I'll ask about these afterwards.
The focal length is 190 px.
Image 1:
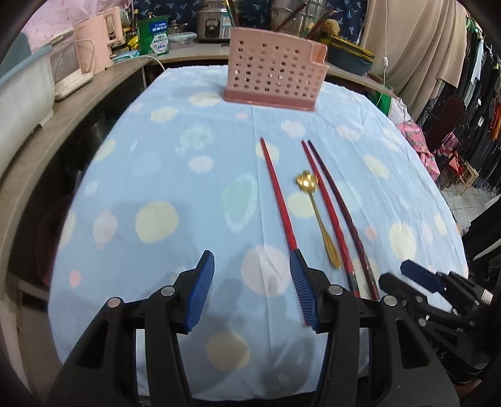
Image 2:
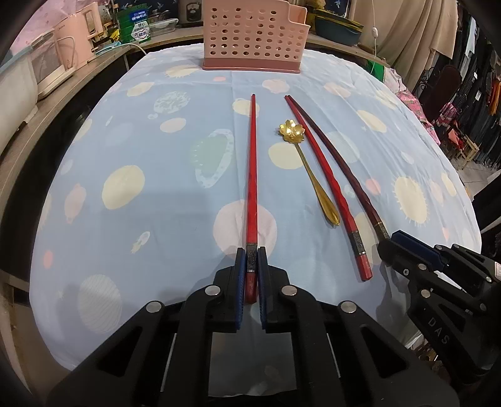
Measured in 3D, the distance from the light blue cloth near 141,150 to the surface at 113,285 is 13.0 cm.
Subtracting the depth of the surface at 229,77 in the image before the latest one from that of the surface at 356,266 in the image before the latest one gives -11.5 cm.
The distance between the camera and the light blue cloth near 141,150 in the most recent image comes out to 16.7 cm.
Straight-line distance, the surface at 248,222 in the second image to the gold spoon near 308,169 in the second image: 7.7 cm.
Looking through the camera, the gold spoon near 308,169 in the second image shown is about 16.9 cm away.
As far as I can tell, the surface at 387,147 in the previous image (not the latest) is 31.7 cm from the camera.
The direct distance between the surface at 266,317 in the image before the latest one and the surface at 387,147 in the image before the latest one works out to 39.0 cm.
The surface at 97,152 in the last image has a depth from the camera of 16.5 cm.
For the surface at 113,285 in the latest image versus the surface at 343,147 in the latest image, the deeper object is the surface at 343,147 in the latest image.
